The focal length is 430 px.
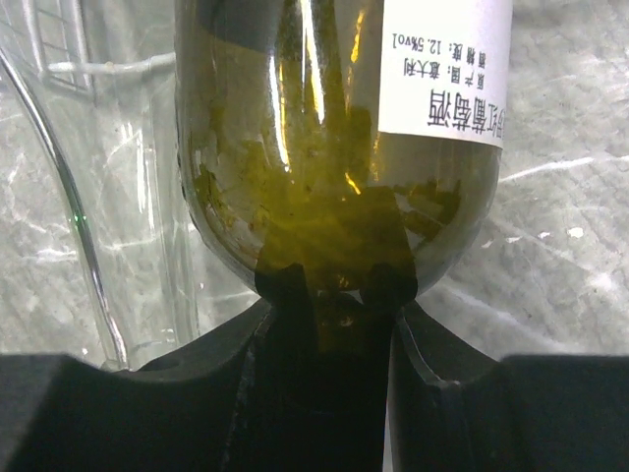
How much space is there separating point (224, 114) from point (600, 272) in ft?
0.429

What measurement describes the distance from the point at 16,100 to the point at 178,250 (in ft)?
0.338

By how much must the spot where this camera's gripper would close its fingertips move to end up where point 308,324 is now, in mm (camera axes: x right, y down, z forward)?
(-11, 2, -55)

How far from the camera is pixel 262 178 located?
7.8 cm

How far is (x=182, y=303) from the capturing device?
0.185 metres

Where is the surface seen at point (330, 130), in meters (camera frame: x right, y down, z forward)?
(0.003, -0.018, 0.072)

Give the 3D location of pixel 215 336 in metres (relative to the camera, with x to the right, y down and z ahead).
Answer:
(-0.021, 0.022, 0.095)

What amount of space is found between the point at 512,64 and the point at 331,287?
0.107 metres

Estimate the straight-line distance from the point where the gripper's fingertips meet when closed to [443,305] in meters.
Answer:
0.039

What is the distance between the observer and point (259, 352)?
3.68 inches

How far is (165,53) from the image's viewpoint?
174 mm

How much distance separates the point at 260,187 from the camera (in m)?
0.079

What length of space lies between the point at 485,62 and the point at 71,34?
179 mm

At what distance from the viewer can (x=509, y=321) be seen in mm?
145

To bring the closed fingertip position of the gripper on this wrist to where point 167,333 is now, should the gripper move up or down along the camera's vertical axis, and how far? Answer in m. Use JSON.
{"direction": "down", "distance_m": 0.024}

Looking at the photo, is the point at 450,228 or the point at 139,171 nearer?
the point at 450,228

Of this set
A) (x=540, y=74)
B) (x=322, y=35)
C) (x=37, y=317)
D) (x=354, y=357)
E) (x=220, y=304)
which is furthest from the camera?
(x=37, y=317)

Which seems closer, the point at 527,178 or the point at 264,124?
the point at 264,124

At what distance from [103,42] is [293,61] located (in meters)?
0.146

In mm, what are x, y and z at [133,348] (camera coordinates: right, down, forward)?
(-79, 49, 195)

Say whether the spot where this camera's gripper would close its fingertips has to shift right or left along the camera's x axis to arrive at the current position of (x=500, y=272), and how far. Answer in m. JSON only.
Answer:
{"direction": "right", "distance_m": 0.056}

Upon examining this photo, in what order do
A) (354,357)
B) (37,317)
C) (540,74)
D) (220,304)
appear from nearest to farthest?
(354,357)
(540,74)
(220,304)
(37,317)

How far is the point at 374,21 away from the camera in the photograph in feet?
0.221

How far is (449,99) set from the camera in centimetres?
7.2

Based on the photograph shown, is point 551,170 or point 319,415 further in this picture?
point 551,170

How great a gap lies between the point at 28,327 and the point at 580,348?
23.6cm

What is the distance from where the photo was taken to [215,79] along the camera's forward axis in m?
0.078
